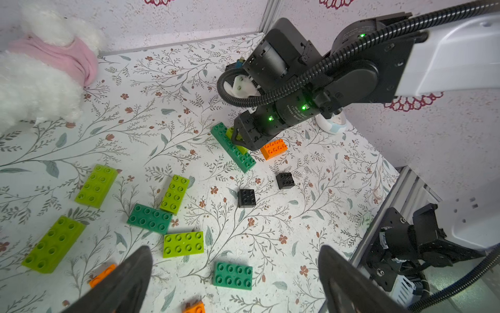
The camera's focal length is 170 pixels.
How far must the fingertips go to be at the lime green brick at (92, 193) (mm)? Just the number. 305
how much to nudge the hand left or right for the base green brick at (47, 253)
(Unit: mm) left 259
How far is the base green brick at (47, 253) displaced vertically from the end effector's aim, in the end effector frame (mm)? down 132
